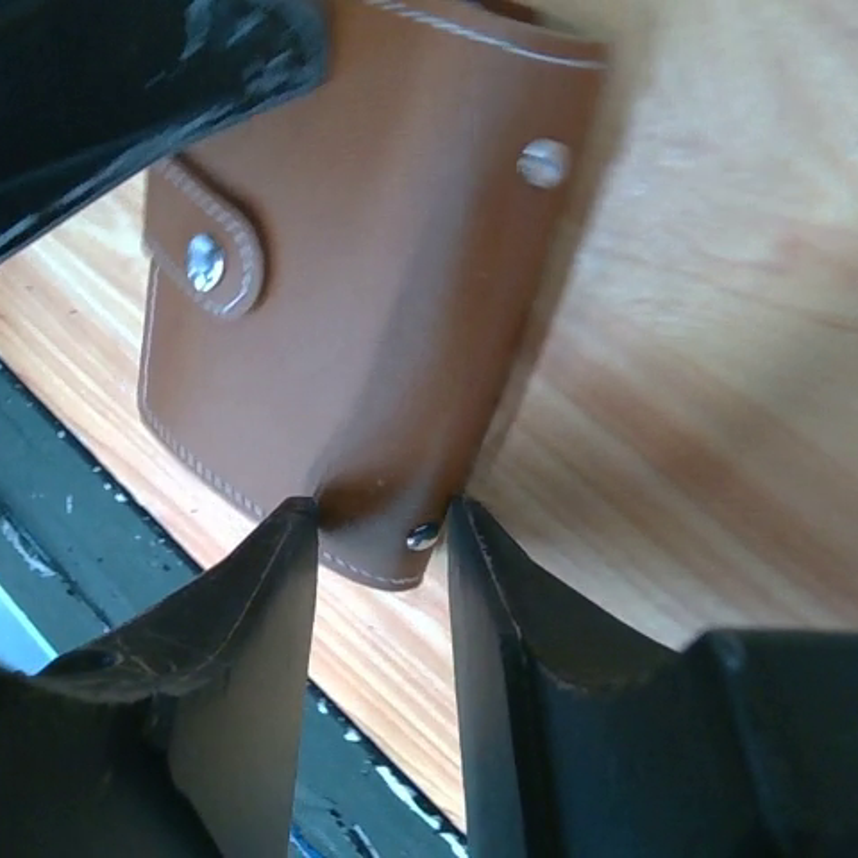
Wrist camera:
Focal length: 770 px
In camera coordinates, the brown leather located at [322, 367] has a depth of 14.3 cm.
Taken left-right from the claw, the brown leather located at [322, 367] is located 0.5 cm left.
